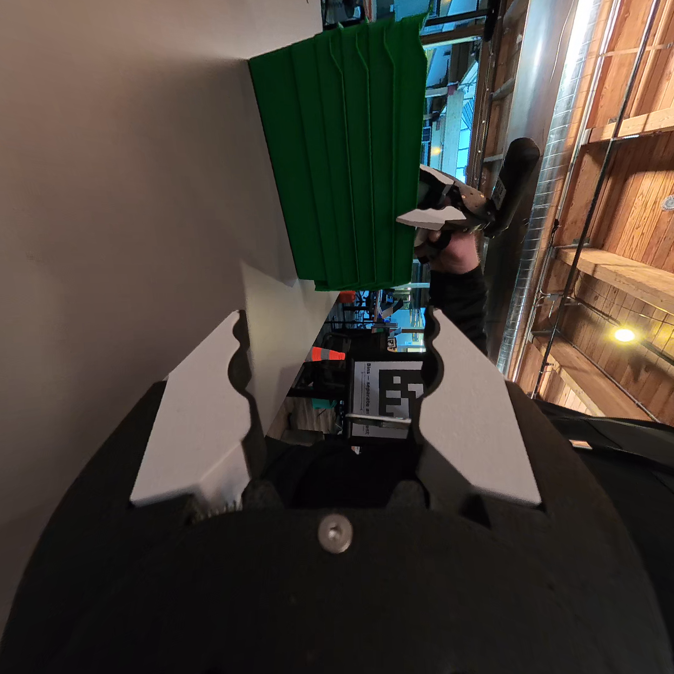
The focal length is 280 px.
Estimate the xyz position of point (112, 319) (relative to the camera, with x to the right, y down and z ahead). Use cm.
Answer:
(-12.8, -1.0, 16.1)

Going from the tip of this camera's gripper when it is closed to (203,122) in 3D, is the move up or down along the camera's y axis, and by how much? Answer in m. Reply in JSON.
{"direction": "up", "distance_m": 0.162}

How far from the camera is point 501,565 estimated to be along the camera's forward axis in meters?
0.04

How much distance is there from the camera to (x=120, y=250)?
166 mm

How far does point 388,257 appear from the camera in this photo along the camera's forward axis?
0.41m

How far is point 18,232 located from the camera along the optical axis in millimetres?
121

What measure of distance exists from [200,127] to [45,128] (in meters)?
0.13

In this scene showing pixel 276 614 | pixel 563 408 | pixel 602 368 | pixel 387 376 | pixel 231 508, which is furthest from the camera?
pixel 602 368

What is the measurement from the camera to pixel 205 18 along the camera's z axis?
0.772ft

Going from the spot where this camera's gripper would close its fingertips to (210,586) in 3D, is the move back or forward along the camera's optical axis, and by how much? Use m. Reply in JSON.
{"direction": "back", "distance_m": 0.109}

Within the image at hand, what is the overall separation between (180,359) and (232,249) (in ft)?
0.41

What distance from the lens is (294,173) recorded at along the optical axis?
0.36 metres

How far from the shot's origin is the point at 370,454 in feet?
1.19

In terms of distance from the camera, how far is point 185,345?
21.8 cm

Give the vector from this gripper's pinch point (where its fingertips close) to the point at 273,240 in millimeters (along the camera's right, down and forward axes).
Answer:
(-83, -112, 222)

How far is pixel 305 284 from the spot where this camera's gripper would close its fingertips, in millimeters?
373

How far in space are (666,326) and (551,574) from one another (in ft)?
12.69

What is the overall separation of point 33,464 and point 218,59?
0.33 m

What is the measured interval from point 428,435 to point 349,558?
3.4 cm

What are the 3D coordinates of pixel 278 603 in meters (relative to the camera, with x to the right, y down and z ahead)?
(-0.009, 0.039, 0.041)

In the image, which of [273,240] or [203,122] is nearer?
[203,122]

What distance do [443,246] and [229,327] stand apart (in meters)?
0.37

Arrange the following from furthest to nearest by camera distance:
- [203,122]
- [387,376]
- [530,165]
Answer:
[387,376]
[530,165]
[203,122]

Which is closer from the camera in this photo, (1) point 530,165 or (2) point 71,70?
(2) point 71,70

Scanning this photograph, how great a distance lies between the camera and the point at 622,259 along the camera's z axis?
9.747 ft

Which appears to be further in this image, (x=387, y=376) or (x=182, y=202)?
(x=387, y=376)

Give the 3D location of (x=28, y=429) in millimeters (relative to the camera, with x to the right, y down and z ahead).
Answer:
(-136, 41, 125)
